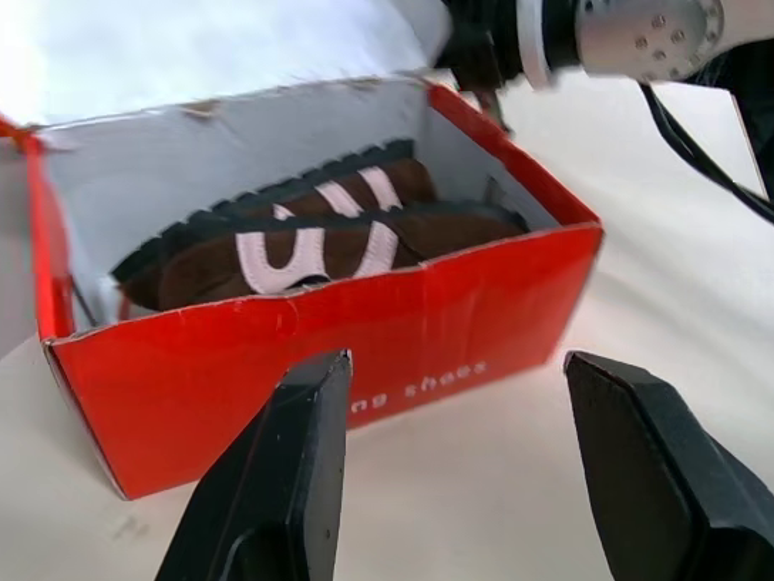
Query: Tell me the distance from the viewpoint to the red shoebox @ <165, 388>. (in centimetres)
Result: 17.9 cm
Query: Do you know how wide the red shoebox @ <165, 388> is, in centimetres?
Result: 19.8 cm
